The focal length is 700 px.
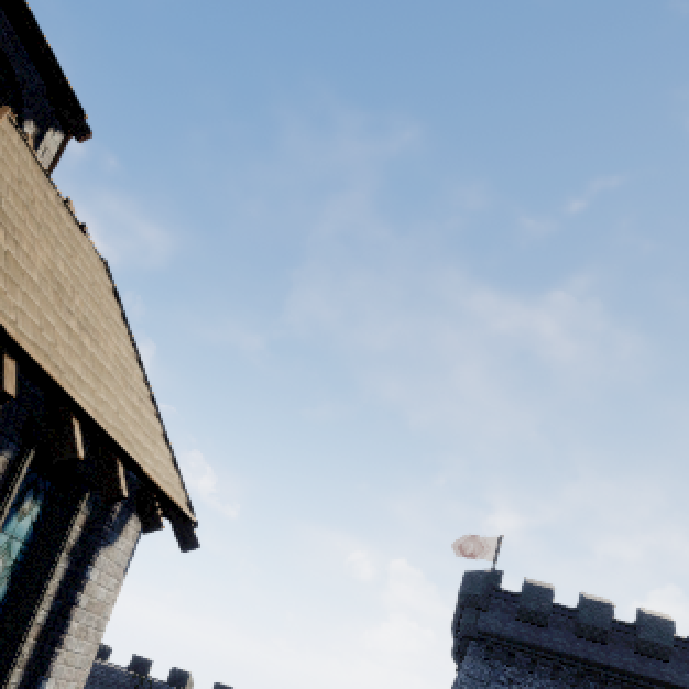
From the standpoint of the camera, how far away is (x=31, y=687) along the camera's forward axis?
768 cm

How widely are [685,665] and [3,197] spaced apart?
113 ft

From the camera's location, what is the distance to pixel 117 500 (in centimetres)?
811

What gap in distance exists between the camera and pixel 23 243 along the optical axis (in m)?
7.41

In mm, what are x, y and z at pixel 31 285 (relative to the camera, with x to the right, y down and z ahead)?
(-3299, -605, 7240)

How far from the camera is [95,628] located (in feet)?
28.7

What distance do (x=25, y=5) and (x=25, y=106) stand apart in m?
1.61

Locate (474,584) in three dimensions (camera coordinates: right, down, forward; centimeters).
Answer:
(621, 1179, 3393)

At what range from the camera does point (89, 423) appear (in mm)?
7555

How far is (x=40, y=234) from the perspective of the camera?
26.9ft

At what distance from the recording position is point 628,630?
106 feet

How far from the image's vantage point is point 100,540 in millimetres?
8648

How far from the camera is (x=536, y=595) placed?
33.2 metres

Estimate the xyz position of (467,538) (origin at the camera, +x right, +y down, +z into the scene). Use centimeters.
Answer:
(721, 1181, 4228)
